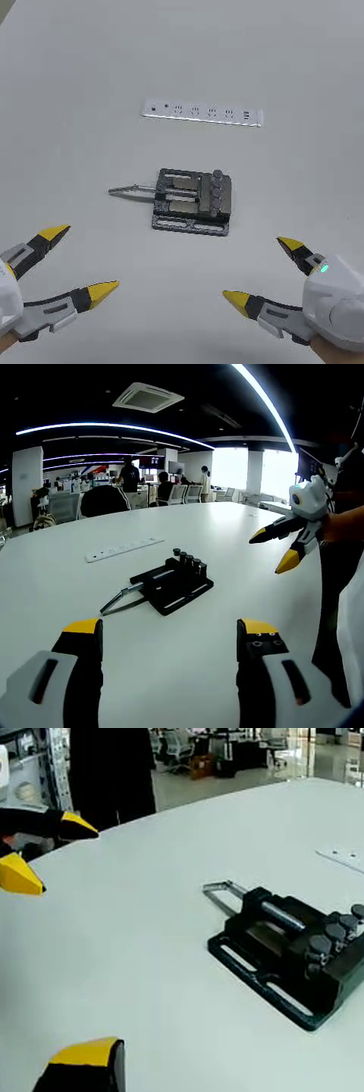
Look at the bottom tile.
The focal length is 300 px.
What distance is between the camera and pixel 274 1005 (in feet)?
0.834

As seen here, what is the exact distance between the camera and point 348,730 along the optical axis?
4.342 metres

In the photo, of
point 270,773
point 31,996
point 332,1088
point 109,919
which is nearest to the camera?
point 332,1088

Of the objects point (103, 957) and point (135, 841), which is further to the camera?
point (135, 841)

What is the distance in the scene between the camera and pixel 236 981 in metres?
0.285

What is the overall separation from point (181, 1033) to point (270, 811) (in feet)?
1.989

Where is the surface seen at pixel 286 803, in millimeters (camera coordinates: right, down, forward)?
(279, -296, 744)

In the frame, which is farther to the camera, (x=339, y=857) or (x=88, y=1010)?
(x=339, y=857)

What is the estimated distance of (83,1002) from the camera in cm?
29.2

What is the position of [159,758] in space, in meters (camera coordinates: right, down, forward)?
(-0.517, -2.692, 4.890)

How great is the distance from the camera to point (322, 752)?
180.04 inches

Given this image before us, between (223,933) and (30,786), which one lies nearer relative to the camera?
(223,933)

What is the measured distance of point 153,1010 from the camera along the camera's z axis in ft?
0.894

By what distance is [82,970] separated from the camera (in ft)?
1.088

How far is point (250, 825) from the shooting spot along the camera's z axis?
2.033ft

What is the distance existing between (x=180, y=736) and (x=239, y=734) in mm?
1021

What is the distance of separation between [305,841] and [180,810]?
37.3 cm

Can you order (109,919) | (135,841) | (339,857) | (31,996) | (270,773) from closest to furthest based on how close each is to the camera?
(31,996), (109,919), (339,857), (135,841), (270,773)

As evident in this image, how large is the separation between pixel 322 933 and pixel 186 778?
483.8 centimetres

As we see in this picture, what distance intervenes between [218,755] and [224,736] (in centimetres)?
33.1

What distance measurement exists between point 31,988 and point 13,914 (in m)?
0.198

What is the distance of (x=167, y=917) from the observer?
0.389m

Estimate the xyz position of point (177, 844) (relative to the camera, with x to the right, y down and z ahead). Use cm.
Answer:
(-1.2, -12.9, 58.1)
